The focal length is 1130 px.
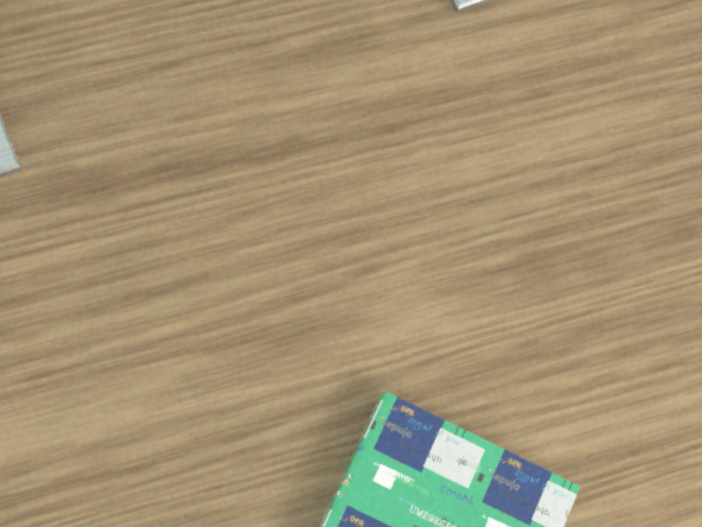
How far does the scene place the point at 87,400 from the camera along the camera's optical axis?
758 millimetres

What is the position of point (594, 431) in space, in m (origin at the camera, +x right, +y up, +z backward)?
(0.171, -0.118, -0.797)

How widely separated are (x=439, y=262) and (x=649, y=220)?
0.162 metres

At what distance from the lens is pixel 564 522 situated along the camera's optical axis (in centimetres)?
75.8

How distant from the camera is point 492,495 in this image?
2.481ft

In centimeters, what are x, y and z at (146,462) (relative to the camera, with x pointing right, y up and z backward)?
(-13.7, -13.3, -75.4)

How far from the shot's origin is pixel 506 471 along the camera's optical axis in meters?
0.761

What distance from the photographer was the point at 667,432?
80.3 centimetres

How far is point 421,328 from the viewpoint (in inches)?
31.43

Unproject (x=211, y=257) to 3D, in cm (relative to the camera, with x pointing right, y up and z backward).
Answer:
(-9.8, 0.4, -79.1)

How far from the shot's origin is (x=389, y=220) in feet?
2.669

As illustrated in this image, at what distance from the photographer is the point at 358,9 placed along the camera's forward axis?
2.783ft

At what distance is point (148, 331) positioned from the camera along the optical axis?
77.4 centimetres
